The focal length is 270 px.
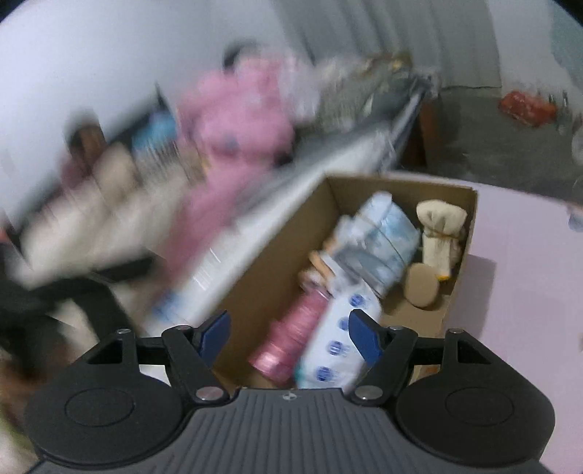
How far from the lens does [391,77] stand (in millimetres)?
758

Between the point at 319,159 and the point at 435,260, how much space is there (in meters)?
0.31

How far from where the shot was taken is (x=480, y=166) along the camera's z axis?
1.08 meters

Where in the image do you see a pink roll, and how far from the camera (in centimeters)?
[292,335], 29.3 centimeters

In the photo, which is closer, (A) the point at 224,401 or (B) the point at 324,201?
(A) the point at 224,401

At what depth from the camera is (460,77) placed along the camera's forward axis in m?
1.77

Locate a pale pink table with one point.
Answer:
(528, 274)

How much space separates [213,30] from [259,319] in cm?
303.3

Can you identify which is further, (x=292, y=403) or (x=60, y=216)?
(x=60, y=216)

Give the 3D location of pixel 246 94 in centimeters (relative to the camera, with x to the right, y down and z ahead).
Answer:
(-14.5, -51.6, 80.4)

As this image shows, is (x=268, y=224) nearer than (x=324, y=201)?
No

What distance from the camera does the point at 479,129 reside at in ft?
4.26

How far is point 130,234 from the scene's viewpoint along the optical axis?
371mm

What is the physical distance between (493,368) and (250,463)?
7.2 centimetres

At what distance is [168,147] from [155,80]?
188.7cm

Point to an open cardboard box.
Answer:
[401, 182]

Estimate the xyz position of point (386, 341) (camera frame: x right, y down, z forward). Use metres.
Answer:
(0.039, 0.038, 0.101)

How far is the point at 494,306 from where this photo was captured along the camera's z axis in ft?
0.83

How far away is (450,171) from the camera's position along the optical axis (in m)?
1.14

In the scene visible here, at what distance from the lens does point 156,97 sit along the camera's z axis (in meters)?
1.89
